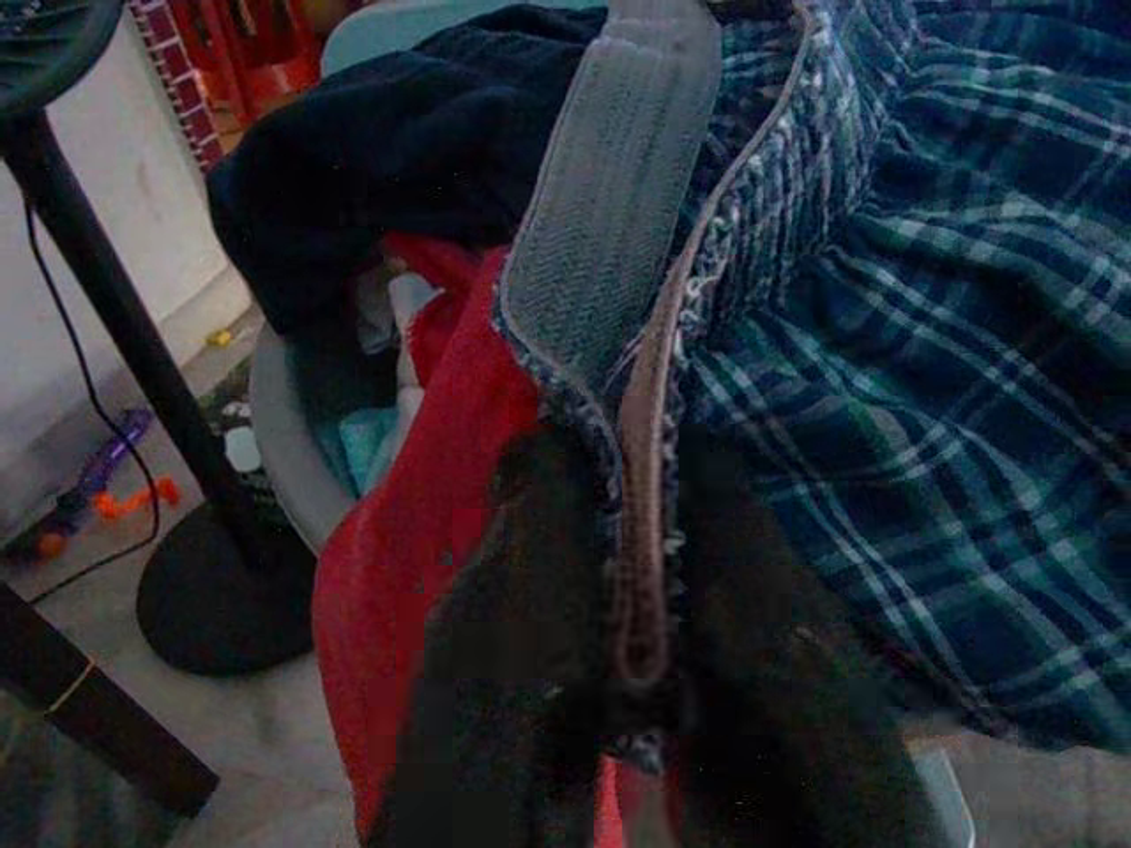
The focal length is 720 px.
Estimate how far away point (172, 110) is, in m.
1.05
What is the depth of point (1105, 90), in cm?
12.8
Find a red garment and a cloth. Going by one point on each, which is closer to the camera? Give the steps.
Red garment: at (394, 555), depth ≈ 13.8 cm
Cloth: at (421, 140), depth ≈ 16.6 cm
Comparison: 13.8 < 16.6
Answer: red garment
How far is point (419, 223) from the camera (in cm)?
18.2
